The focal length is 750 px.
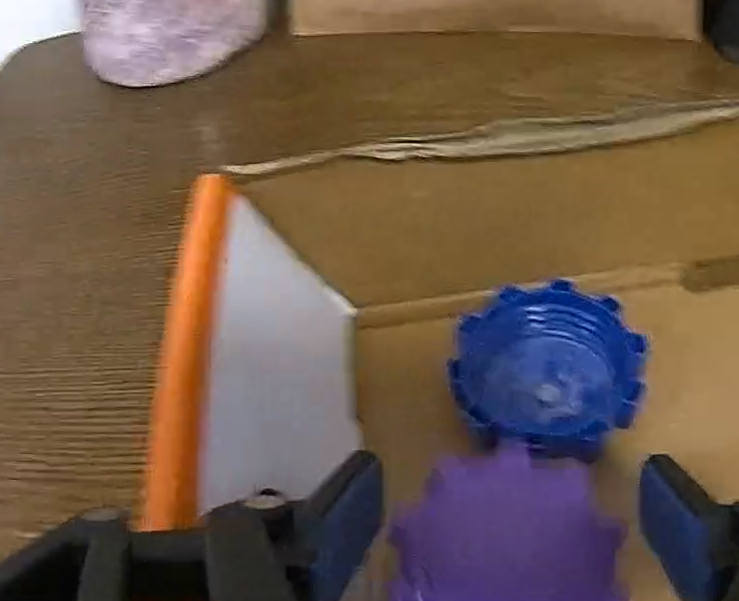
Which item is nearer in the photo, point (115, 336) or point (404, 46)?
point (115, 336)

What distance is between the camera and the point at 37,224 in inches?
12.37

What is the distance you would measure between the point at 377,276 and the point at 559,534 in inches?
4.25

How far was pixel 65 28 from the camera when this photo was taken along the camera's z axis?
1.538ft

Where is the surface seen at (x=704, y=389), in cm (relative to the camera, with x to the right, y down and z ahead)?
(9.6, 2.6, 20.1)

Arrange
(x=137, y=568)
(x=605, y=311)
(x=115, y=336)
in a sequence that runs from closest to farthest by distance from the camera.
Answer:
(x=137, y=568)
(x=605, y=311)
(x=115, y=336)

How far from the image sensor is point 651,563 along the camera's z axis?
0.17 metres

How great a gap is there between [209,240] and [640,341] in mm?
116

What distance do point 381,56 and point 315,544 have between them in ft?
0.95

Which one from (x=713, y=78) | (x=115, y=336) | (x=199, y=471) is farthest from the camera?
(x=713, y=78)

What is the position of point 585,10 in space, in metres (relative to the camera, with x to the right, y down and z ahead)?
(0.100, -0.140, 0.329)

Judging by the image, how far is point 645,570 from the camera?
17.0 cm

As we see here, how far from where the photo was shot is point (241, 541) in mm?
95

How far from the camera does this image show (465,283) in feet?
0.75

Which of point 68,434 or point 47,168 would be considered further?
point 47,168

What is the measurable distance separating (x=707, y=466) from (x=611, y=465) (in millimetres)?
27

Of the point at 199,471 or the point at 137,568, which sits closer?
the point at 137,568

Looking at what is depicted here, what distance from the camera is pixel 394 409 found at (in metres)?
0.21

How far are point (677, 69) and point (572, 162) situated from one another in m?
0.16

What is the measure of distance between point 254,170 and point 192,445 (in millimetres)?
82

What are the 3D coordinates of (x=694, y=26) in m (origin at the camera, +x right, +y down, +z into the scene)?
(0.153, -0.134, 0.320)

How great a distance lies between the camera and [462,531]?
0.460ft

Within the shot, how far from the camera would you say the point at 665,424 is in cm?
19.6
